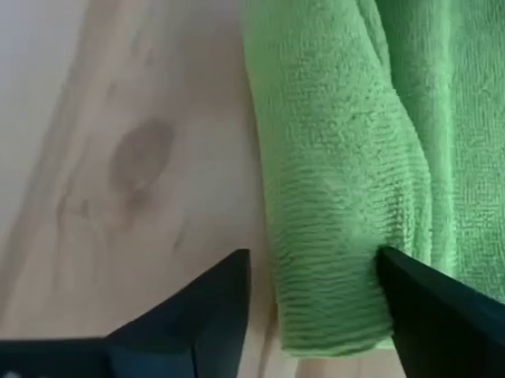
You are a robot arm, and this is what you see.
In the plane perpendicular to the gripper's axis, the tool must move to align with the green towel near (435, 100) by 2 inches right and 2 inches up.
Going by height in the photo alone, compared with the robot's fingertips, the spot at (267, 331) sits lower.
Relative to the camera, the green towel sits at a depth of 5 inches.
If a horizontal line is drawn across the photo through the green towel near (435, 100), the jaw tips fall below it.
